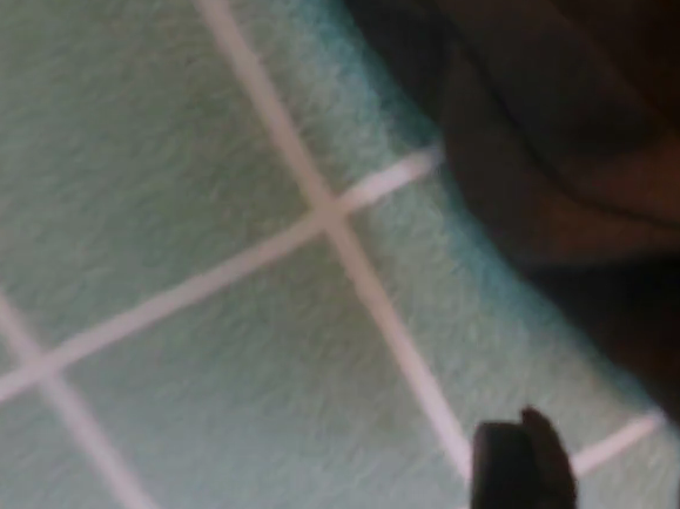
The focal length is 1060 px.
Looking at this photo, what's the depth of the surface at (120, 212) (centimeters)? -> 14.0 cm.
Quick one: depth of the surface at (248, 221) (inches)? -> 5.6 in.
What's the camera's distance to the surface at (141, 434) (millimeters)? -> 152 mm.
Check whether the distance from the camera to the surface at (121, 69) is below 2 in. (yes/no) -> No.
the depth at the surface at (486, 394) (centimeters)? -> 15.5 cm.
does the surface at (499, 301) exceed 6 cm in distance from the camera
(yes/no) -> Yes.
